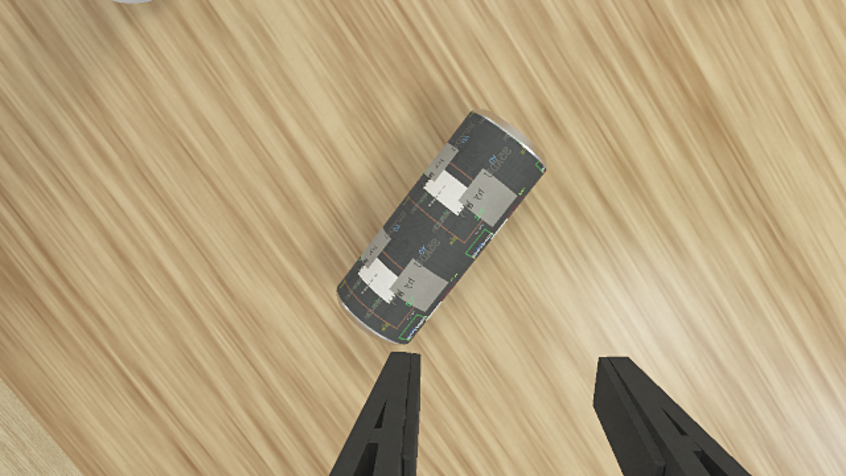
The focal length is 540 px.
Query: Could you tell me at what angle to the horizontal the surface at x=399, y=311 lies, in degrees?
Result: Roughly 17°.
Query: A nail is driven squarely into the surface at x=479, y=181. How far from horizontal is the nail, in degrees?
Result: Roughly 86°.
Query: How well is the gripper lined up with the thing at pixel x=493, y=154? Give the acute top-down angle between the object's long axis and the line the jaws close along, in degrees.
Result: Roughly 53°.
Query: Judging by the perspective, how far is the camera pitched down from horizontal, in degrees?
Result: Roughly 81°.
